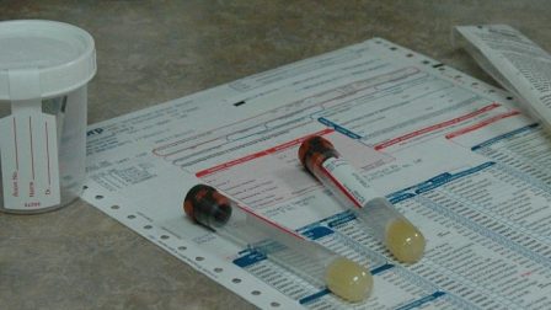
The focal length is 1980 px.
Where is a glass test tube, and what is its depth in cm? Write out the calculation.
Position in the image: (279, 244)
Endpoints: (186, 197), (370, 290)
Apparent span = sqrt((370 - 186)^2 + (290 - 197)^2) = 206 px
Real span ≈ 8.8 cm
Distance = focal length * real span / apparent span = 1980 * 8.8 / 206 = 84.6 cm
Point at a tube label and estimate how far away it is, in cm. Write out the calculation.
Position in the image: (348, 181)
Endpoints: (325, 160), (370, 199)
Apparent span = sqrt((370 - 325)^2 + (199 - 160)^2) = 60 px
Real span ≈ 2.7 cm
Distance = focal length * real span / apparent span = 1980 * 2.7 / 60 = 89.1 cm
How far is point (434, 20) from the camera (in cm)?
112.0
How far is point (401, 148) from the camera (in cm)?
94.2
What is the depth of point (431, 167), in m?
0.921
